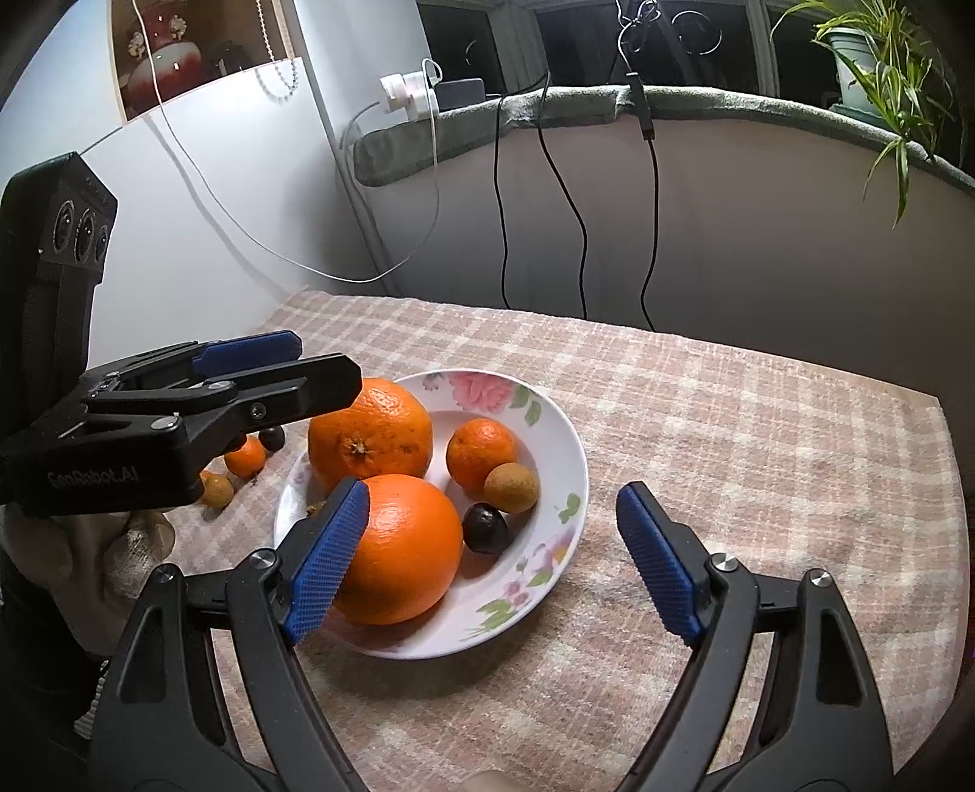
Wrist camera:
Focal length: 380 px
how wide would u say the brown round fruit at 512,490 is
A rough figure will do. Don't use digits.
Twenty-seven millimetres.
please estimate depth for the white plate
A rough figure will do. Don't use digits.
One hundred forty-eight millimetres.
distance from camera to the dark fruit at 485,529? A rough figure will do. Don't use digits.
One hundred sixty-eight millimetres.
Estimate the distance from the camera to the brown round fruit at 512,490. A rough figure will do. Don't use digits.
One hundred seventy millimetres.
